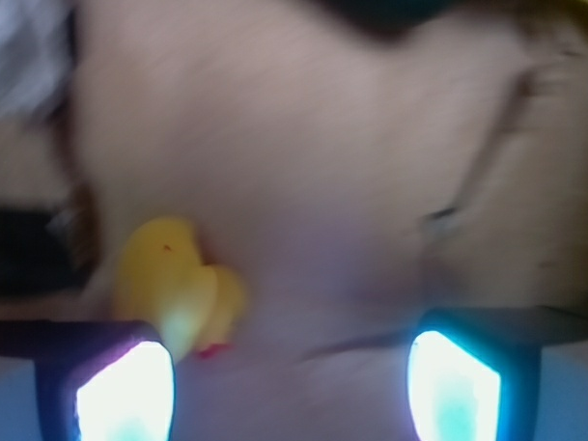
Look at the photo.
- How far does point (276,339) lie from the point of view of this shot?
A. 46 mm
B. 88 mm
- B.
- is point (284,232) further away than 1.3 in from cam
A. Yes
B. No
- A.
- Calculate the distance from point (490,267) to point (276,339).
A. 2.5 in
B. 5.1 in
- A.
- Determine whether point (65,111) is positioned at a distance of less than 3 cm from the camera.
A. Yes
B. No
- B.
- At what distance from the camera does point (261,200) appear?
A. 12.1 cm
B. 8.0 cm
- B.
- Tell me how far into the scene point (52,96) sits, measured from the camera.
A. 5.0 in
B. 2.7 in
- B.
